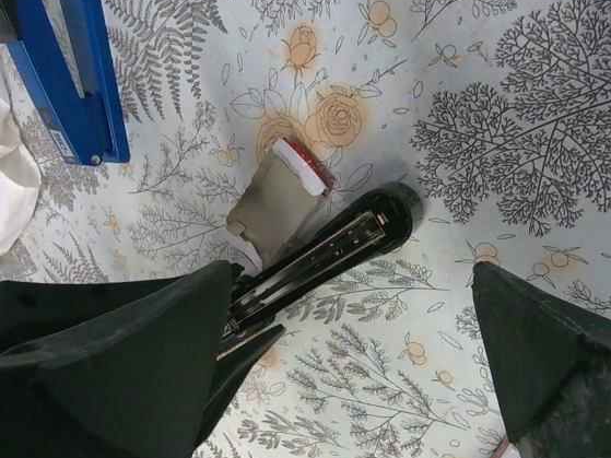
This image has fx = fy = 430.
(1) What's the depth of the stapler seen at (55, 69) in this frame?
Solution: Roughly 10.4 inches.
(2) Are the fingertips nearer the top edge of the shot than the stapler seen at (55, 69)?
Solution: No.
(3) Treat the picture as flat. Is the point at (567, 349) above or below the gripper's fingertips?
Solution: Below.
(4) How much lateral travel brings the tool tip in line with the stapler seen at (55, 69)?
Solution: 7.4 inches left.
